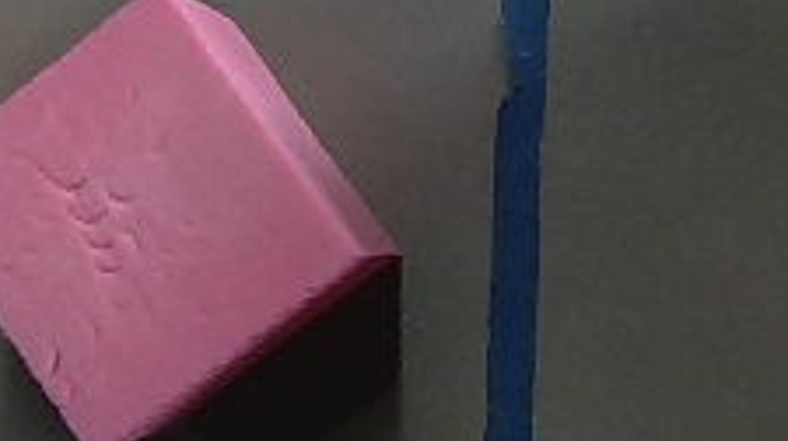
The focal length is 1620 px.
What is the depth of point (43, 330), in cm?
28.8
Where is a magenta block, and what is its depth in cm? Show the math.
Position in the image: (145, 211)
Edge pixels: (43, 73), (251, 360)
Span in pixels = sqrt((251 - 43)**2 + (360 - 73)**2) = 354 px
Real span ~ 6.3 cm
Distance = focal length * real span / span in pixels = 1620 * 6.3 / 354 = 28.8 cm
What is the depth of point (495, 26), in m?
0.34
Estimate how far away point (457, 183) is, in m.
0.34
